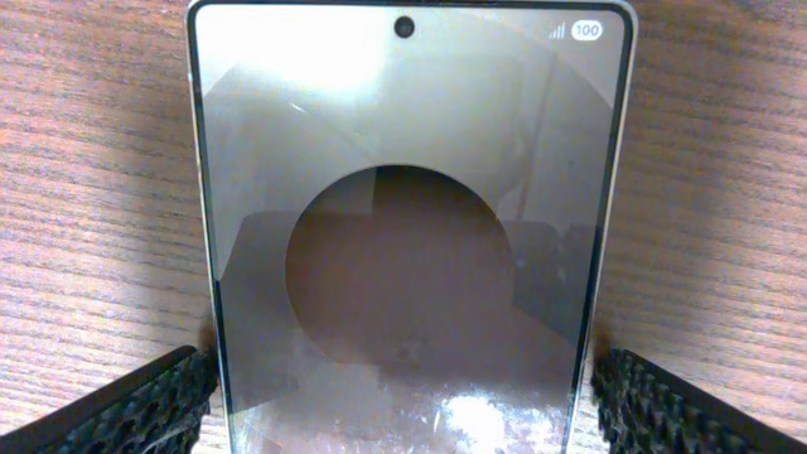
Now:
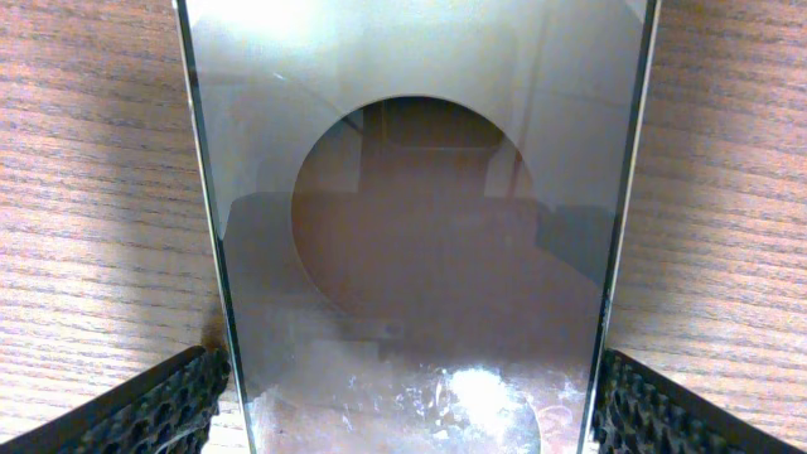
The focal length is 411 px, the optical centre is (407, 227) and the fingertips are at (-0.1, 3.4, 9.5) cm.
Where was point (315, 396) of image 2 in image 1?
[305, 415]
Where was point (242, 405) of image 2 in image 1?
[230, 420]
